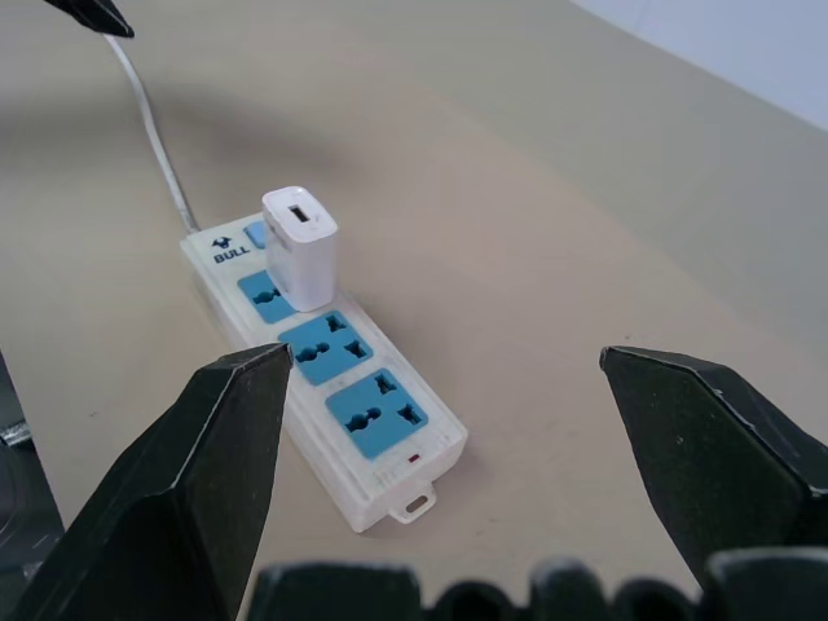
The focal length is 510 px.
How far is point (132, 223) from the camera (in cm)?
32.2
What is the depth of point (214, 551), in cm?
6.4
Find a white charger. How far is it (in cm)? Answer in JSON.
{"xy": [300, 238], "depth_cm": 22.2}
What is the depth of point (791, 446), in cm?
6.1
